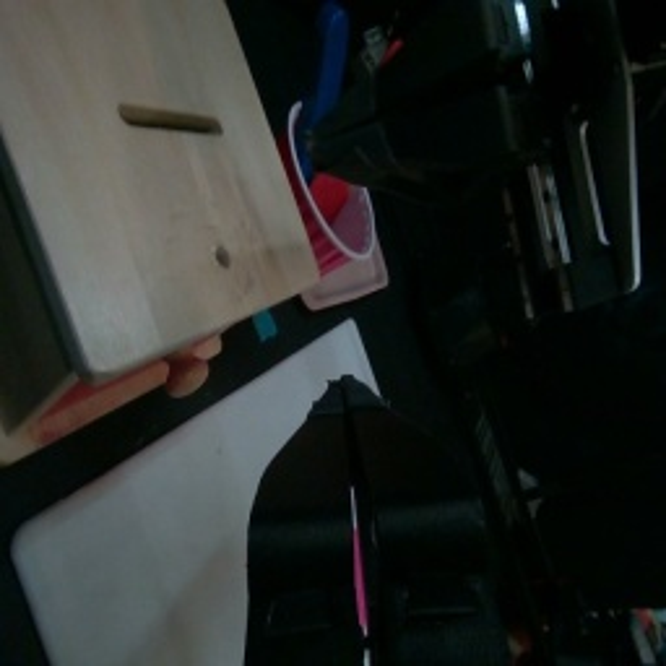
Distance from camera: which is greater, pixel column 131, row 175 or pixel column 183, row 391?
pixel column 183, row 391
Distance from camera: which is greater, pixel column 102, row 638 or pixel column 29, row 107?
pixel column 102, row 638
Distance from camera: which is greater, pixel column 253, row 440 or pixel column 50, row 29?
pixel column 253, row 440
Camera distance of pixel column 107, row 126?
5.4 in
